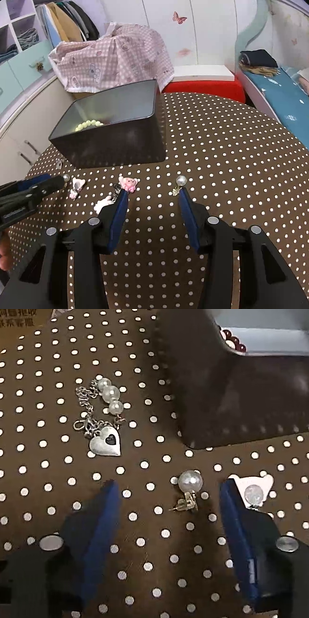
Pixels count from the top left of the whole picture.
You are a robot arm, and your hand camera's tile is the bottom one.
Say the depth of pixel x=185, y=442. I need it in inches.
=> 6.1 in.
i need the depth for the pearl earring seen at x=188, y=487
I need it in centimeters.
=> 13.7 cm.
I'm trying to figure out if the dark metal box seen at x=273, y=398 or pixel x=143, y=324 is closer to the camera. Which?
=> The dark metal box seen at x=273, y=398.
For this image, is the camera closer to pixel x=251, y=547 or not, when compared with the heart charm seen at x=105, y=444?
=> Yes.
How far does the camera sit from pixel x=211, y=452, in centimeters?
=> 15.6 cm.
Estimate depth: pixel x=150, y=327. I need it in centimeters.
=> 19.2 cm.
